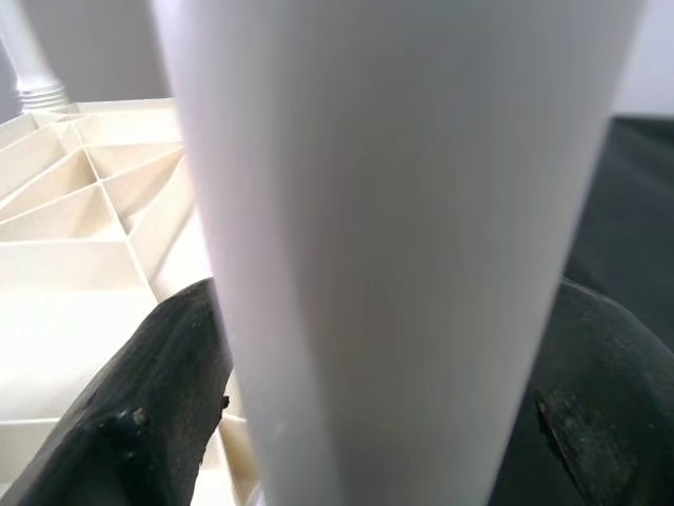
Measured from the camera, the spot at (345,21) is 0.067 m away.
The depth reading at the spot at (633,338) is 0.068 m.
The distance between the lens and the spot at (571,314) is 0.064 m.
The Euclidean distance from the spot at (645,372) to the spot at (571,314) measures 0.013 m.
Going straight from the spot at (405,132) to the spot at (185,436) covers 0.064 m.
